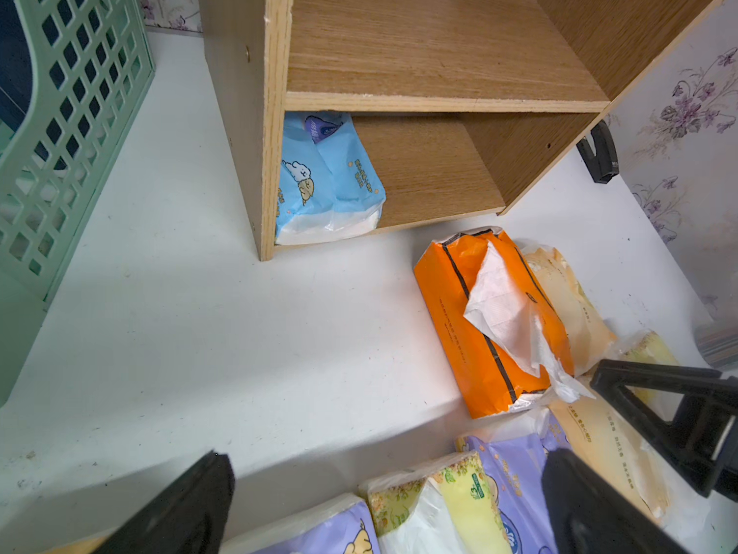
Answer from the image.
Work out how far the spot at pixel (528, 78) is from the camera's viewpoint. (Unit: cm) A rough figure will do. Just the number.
27
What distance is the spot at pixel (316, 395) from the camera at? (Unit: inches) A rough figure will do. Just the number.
11
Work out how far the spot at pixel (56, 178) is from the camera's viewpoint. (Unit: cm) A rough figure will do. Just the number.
25
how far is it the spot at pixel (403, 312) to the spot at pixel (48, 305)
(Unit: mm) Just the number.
285
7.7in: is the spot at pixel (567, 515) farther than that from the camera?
nope
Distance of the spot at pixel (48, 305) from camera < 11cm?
nope
